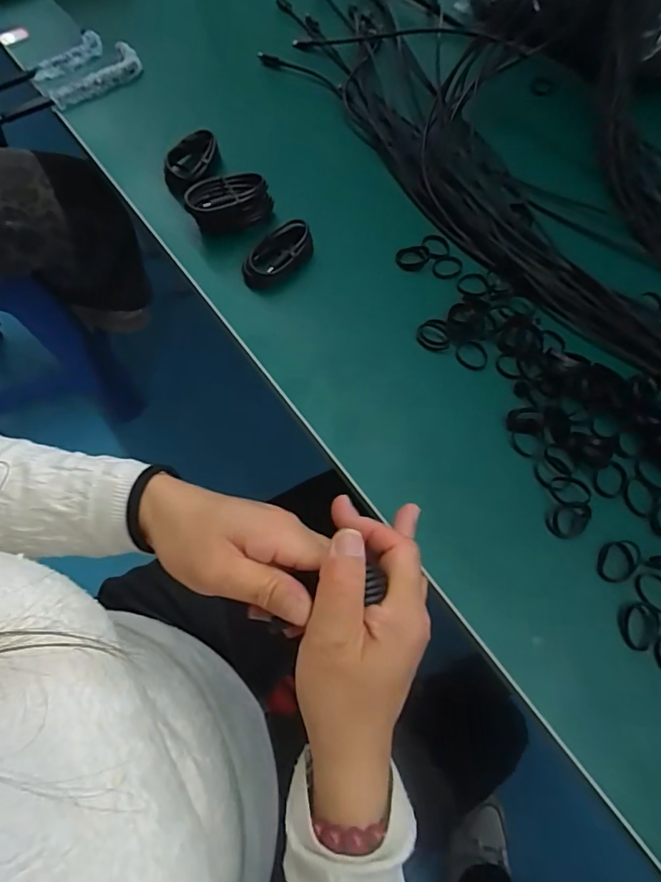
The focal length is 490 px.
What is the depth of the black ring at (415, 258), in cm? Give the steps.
Opposite edges: (395, 258), (430, 258)
Physical size ≈ 3.2 cm
Apparent size = 430 − 395 = 35 px
Distance from the camera = focal length × physical size / apparent size = 490 × 3.2 / 35 = 44.8 cm
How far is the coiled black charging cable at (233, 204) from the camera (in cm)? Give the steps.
Opposite edges: (183, 204), (273, 204)
Physical size ≈ 8.3 cm
Apparent size = 273 − 183 = 90 px
Distance from the camera = focal length × physical size / apparent size = 490 × 8.3 / 90 = 45.2 cm
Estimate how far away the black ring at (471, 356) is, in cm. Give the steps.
Opposite edges: (455, 356), (488, 356)
Physical size ≈ 2.8 cm
Apparent size = 488 − 455 = 33 px
Distance from the camera = focal length × physical size / apparent size = 490 × 2.8 / 33 = 41.6 cm
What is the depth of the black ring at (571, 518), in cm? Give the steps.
Opposite edges: (544, 518), (591, 518)
Physical size ≈ 3.3 cm
Apparent size = 591 − 544 = 47 px
Distance from the camera = focal length × physical size / apparent size = 490 × 3.3 / 47 = 34.4 cm
